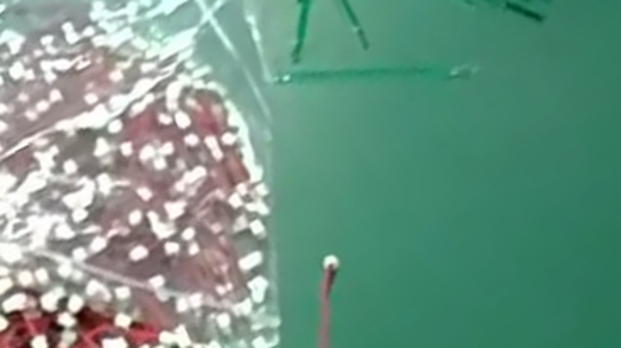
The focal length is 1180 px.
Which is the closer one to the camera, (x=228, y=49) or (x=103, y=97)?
(x=103, y=97)

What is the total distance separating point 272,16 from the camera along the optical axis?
49.5 centimetres

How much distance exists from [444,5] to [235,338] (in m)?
0.188

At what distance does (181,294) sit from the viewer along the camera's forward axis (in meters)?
0.395

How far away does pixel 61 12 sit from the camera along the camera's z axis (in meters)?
0.482

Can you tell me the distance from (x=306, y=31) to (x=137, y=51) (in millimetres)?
76

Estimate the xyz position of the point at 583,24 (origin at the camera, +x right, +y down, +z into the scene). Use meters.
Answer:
(0.116, -0.064, 0.514)

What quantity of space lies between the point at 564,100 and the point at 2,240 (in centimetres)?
23.7

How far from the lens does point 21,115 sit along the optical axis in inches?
16.88

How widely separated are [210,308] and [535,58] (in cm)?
19.0

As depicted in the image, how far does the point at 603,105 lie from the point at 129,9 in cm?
19.9

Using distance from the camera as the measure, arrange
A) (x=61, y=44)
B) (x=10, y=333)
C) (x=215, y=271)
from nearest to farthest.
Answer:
(x=10, y=333) → (x=215, y=271) → (x=61, y=44)

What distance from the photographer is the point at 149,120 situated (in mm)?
433

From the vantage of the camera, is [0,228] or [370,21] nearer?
[0,228]

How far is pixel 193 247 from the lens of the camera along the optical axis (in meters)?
0.408

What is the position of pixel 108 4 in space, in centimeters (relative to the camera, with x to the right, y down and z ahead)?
(-8.4, -7.0, 48.5)

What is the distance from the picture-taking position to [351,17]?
1.640 feet

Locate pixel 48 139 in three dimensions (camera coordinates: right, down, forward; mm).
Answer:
(-95, -12, 422)

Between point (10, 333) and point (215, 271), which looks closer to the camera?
point (10, 333)

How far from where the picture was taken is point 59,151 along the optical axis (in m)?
0.417

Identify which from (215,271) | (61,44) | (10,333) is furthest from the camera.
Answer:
(61,44)

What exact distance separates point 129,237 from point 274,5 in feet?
0.472

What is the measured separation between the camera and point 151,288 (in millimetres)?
388
